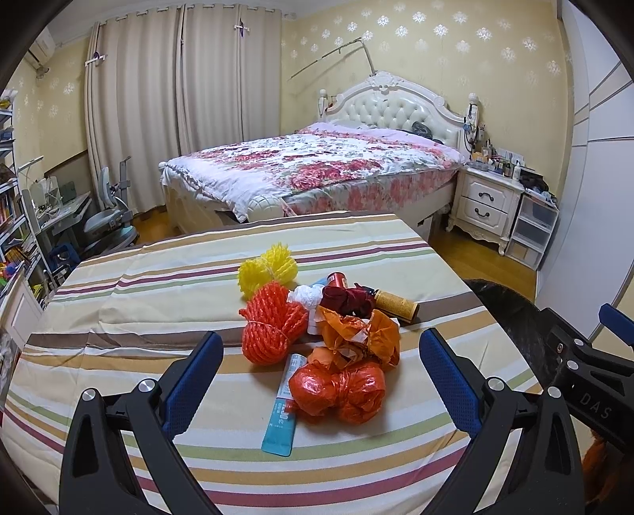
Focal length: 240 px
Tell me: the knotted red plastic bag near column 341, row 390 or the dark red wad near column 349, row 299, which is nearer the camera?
knotted red plastic bag
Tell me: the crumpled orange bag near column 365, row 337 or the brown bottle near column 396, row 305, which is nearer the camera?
crumpled orange bag
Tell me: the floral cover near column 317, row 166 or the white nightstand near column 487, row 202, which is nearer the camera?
floral cover
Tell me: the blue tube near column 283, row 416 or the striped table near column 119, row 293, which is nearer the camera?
blue tube
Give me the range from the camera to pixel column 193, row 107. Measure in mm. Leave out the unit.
1996
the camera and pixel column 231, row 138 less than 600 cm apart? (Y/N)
Y
